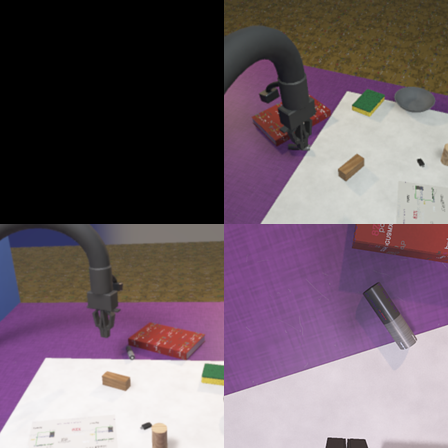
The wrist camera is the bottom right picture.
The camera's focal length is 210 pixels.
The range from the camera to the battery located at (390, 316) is 190 mm.
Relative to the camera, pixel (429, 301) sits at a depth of 206 mm.
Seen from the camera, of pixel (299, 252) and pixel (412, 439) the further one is pixel (412, 439).
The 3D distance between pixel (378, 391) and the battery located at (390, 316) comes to 83 mm.
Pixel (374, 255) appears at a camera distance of 198 mm.
